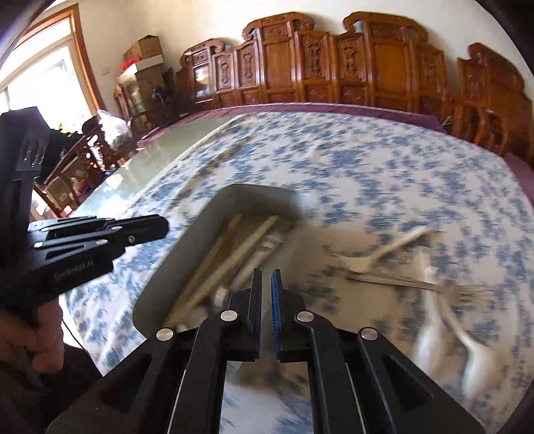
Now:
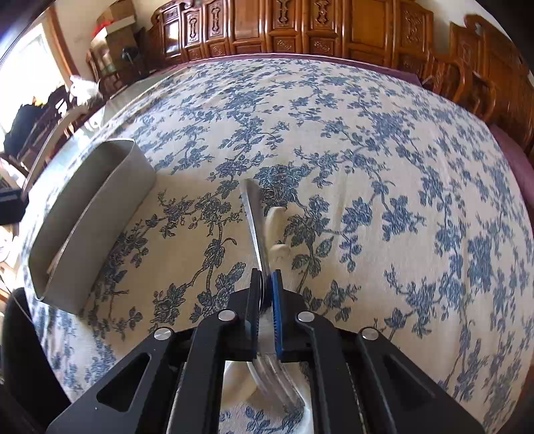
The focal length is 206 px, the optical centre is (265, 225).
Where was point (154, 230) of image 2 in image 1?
[336, 278]
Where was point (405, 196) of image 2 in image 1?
[476, 234]
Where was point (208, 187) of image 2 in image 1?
[369, 240]
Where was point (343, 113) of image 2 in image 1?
[424, 175]
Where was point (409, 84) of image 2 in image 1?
[442, 135]
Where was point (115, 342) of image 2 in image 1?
hidden
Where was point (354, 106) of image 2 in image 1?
[427, 168]
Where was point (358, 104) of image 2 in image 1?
[428, 165]
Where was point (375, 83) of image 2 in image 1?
[426, 141]
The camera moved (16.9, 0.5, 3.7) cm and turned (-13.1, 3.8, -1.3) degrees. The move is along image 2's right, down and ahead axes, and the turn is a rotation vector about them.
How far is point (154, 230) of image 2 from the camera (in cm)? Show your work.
In image 1: (336, 278)
Lens distortion: too large to triangulate
Estimated depth ≈ 18.0 cm
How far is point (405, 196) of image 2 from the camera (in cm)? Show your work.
In image 1: (476, 234)
Lens distortion: too large to triangulate
Estimated depth ≈ 16.5 cm
